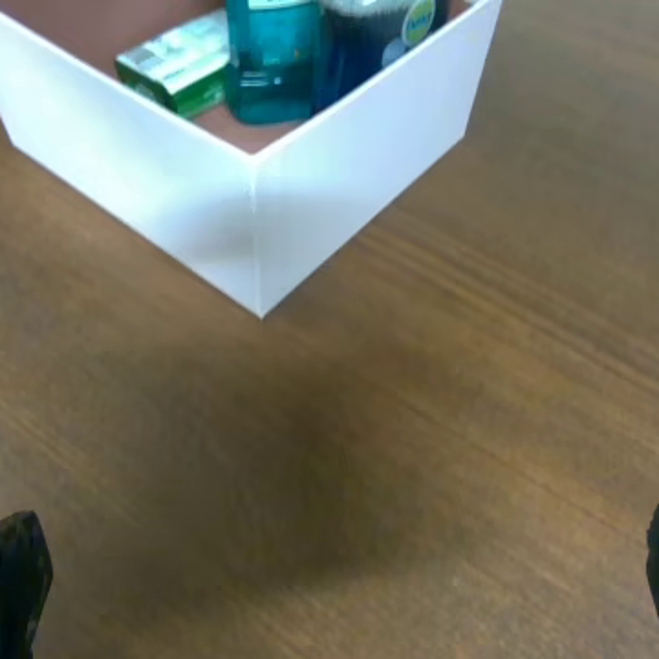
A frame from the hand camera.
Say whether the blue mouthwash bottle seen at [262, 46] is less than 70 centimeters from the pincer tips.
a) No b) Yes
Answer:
b
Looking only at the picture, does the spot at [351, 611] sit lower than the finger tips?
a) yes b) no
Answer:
a
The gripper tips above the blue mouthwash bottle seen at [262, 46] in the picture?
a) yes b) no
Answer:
b
